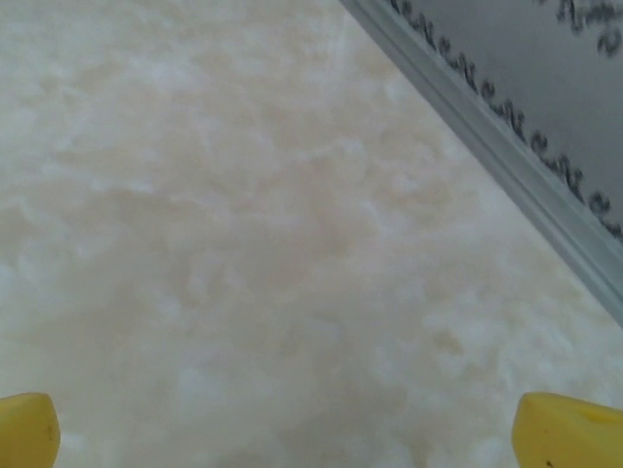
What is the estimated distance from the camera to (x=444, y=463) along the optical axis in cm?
17.9

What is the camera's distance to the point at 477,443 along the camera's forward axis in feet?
0.608

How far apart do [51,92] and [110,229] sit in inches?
4.25

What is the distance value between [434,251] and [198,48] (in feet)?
0.650

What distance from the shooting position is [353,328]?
20.5 cm

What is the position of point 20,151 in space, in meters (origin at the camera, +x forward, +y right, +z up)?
(0.235, -0.152, 0.043)

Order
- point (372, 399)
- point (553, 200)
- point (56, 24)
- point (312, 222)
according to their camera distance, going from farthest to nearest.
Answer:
point (56, 24)
point (553, 200)
point (312, 222)
point (372, 399)

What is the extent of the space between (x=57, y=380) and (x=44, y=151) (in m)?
0.125

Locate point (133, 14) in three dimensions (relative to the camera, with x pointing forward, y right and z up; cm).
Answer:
(31.3, -12.2, 15.0)

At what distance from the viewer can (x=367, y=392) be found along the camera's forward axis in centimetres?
19.0

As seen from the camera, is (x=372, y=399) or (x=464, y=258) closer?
(x=372, y=399)

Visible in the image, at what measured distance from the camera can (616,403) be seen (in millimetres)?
203

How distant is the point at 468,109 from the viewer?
11.85 inches

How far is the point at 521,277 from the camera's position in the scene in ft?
0.765

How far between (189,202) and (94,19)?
17.0 centimetres

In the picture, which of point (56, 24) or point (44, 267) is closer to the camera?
point (44, 267)

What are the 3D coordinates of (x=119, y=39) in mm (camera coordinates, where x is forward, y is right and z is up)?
(296, -125, 126)

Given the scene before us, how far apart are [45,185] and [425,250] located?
192mm

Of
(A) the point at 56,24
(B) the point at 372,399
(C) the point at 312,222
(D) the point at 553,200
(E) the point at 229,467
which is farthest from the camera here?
(A) the point at 56,24

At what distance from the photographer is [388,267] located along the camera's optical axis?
0.740ft

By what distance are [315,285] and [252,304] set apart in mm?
30

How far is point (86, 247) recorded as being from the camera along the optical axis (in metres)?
0.209

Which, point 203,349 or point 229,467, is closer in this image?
point 229,467
